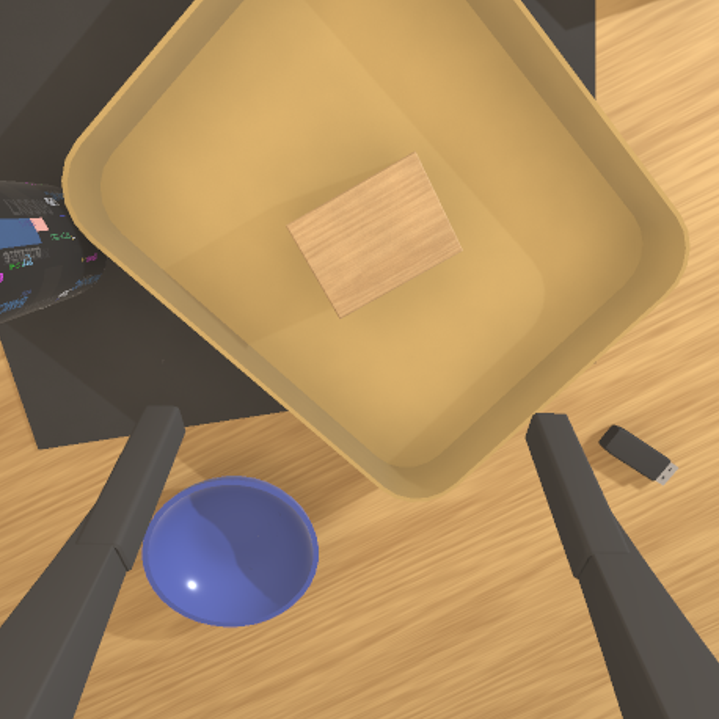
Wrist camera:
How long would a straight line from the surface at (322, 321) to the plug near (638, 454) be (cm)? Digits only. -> 19.9
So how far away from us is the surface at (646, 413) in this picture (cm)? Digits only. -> 28.4
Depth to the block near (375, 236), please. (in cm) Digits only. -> 20.5
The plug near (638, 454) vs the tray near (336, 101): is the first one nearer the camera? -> No
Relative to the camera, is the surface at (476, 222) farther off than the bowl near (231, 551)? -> No
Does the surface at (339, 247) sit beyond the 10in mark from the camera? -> No
